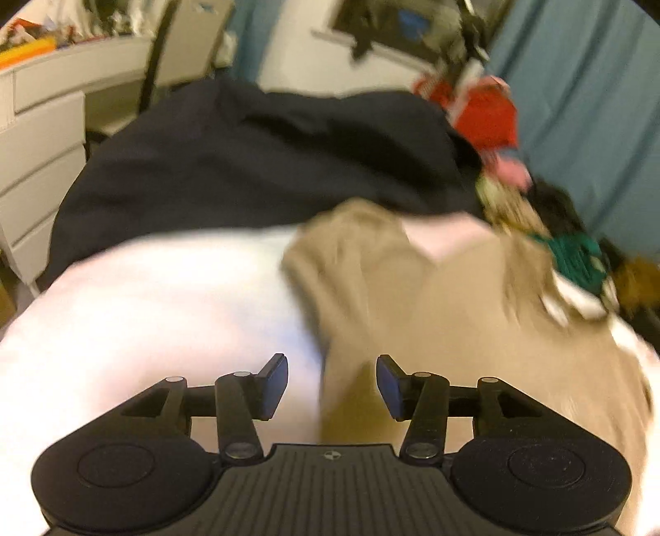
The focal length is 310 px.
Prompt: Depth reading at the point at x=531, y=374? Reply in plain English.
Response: It's about 0.230 meters away.

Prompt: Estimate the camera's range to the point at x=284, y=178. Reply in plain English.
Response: Somewhere near 0.242 meters.

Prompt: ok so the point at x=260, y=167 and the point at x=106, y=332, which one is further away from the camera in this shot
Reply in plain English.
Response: The point at x=260, y=167 is further away.

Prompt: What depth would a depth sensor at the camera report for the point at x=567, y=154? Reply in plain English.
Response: 0.967 meters or so.

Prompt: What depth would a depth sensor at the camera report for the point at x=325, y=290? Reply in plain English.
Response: It's 0.192 meters away.

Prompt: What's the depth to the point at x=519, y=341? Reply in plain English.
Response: About 0.250 meters.

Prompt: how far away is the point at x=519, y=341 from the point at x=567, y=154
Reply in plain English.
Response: 1.278 meters

